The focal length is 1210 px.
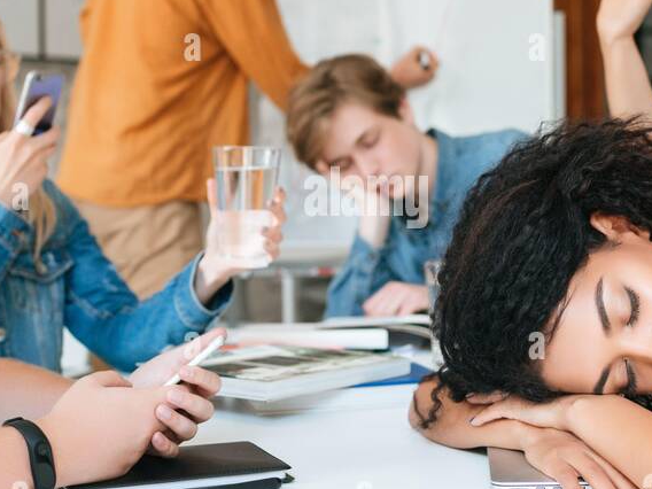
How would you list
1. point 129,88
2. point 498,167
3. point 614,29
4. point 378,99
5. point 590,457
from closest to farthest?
point 590,457
point 498,167
point 614,29
point 378,99
point 129,88

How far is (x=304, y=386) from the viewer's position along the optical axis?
1.40 metres

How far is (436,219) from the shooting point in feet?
8.78

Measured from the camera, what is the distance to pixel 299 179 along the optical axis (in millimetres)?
3979

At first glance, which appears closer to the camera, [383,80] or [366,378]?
[366,378]

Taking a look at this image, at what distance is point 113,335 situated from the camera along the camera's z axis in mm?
1967

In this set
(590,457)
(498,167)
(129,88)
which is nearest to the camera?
(590,457)

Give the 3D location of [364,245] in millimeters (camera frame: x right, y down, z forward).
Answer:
(86, 1, 2702)

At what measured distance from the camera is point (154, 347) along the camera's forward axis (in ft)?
6.09

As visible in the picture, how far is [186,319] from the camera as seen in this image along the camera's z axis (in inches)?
69.8

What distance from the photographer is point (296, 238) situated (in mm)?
4013

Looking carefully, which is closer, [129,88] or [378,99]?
[378,99]

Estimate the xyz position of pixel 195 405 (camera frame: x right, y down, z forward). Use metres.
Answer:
(-0.12, 0.15, 1.14)

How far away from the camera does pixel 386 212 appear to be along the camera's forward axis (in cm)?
265

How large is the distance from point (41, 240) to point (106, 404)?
0.87 meters

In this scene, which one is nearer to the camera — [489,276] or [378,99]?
[489,276]

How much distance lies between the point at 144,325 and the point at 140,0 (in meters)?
1.38

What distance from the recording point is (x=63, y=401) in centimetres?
110

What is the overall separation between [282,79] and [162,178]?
40 centimetres

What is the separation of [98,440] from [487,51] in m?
2.91

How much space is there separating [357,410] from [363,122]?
1.15 meters

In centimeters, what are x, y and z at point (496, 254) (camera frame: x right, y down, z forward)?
(16, 1, 112)

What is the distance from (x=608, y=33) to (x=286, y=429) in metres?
0.89
